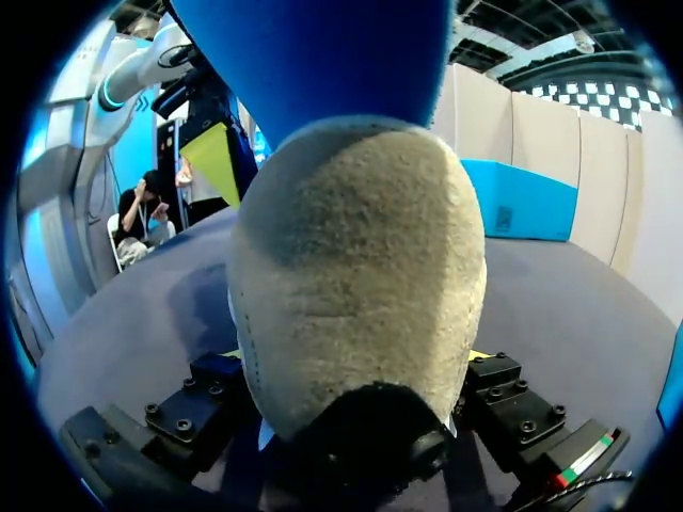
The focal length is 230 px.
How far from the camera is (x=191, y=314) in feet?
0.53

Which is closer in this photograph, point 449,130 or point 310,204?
point 310,204

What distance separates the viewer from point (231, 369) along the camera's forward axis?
68 millimetres

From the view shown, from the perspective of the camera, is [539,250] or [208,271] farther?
[539,250]

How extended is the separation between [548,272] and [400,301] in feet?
1.07

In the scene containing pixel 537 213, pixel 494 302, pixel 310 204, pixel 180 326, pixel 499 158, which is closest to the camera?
pixel 310 204

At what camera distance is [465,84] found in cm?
128.6

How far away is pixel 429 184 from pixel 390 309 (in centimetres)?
3.1

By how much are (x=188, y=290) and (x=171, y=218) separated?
8.797ft

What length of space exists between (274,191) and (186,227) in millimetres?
2953

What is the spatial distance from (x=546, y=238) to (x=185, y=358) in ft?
2.05

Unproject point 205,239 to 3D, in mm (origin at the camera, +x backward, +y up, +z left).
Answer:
(-346, 42, 278)

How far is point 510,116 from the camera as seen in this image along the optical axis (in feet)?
4.86

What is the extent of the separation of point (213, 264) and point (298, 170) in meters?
0.27

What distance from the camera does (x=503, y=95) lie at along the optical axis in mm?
1368

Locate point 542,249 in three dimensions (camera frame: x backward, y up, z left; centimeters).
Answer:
(-32.0, 2.6, -35.6)

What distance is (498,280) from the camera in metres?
0.22

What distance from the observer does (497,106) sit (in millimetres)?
1412

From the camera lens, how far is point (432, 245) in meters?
0.05

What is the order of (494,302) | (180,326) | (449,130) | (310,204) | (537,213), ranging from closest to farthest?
1. (310,204)
2. (180,326)
3. (494,302)
4. (537,213)
5. (449,130)

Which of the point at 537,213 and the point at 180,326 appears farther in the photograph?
the point at 537,213

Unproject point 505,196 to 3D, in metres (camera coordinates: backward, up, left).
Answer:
(-0.333, 0.120, -0.272)

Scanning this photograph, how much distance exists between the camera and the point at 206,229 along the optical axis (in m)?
0.40
